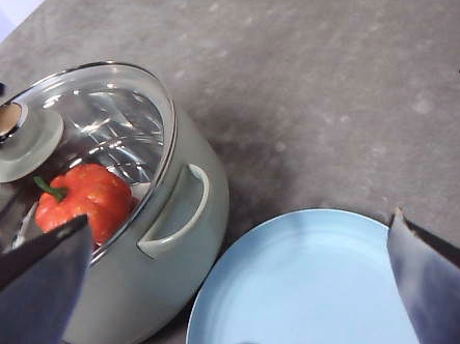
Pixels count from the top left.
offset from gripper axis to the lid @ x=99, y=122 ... 6 inches to the left and 4 inches down.
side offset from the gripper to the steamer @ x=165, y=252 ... 2 inches to the left.
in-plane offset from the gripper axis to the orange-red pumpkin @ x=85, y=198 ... 5 inches to the left and 5 inches down.
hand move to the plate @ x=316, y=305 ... 2 inches to the right, 8 inches down and 7 inches forward.
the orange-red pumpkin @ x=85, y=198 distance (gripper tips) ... 12 inches.
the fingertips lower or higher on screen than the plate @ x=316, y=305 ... Higher.
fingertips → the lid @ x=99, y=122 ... 15 inches.
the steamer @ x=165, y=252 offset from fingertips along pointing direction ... 6 inches.
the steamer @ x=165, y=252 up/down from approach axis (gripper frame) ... 5 inches down.
